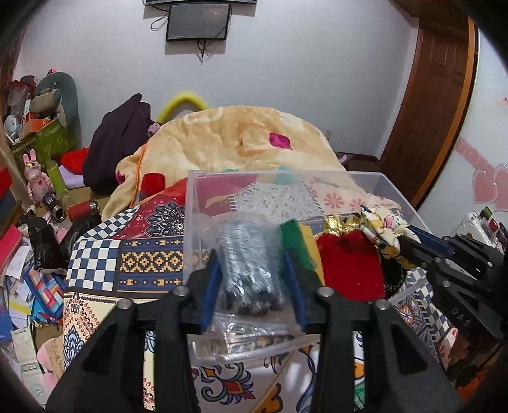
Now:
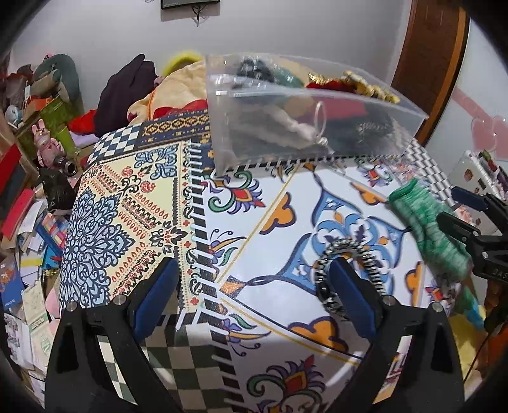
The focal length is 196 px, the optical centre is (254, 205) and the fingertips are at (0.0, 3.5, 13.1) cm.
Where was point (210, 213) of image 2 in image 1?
[204, 402]
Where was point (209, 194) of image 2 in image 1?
[201, 383]
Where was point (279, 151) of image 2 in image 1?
[273, 342]
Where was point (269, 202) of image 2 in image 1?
[259, 394]
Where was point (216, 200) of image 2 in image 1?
[209, 390]
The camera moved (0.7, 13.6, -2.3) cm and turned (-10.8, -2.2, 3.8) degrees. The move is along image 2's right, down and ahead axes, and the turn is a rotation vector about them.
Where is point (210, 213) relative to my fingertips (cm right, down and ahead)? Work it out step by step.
Same point in image 1: (204, 402)
Lens distortion: too large to triangulate
Depth by eye: about 14.5 cm
Right of the camera = (x - centre x) * depth / focal length = (210 - 254) * 14.5 / 196 = -3.3 cm
Down from the camera = (y - centre y) * depth / focal length = (213 - 205) * 14.5 / 196 = 0.6 cm
From the fingertips = (right, down, depth) - fingertips = (-3.3, 0.6, 14.5) - (0.0, 3.5, 13.1) = (-3.3, -2.9, 1.4) cm
Between the fingers? no
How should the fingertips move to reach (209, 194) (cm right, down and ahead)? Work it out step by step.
Same point in image 1: (201, 383)
Lens distortion: too large to triangulate
Depth by eye: about 15.6 cm
Right of the camera = (x - centre x) * depth / focal length = (209 - 254) * 15.6 / 196 = -3.6 cm
Down from the camera = (y - centre y) * depth / focal length = (194 - 205) * 15.6 / 196 = -0.9 cm
From the fingertips = (right, down, depth) - fingertips = (-3.6, -0.9, 15.6) - (0.0, 3.5, 13.1) = (-3.6, -4.4, 2.5) cm
Between the fingers? no
